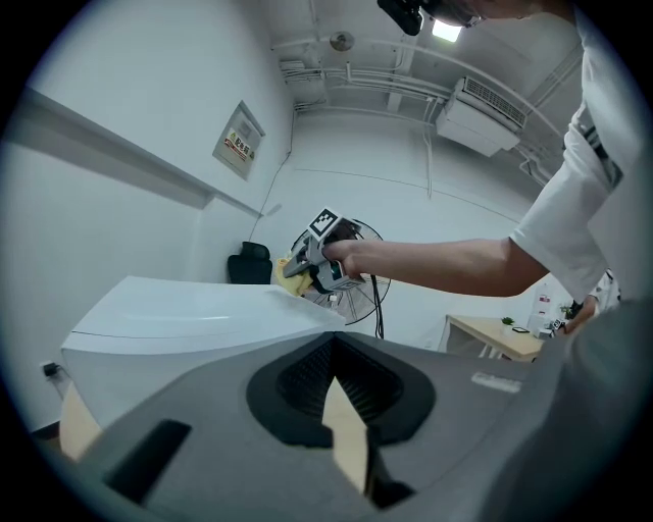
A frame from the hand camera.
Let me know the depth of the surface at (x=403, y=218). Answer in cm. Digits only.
159.1
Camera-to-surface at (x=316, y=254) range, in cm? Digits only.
28.7
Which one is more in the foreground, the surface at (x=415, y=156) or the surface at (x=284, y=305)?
surface at (x=284, y=305)
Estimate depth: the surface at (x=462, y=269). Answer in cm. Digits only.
19.0
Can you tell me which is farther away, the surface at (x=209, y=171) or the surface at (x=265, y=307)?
surface at (x=209, y=171)
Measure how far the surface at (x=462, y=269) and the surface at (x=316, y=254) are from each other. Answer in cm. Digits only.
24.5
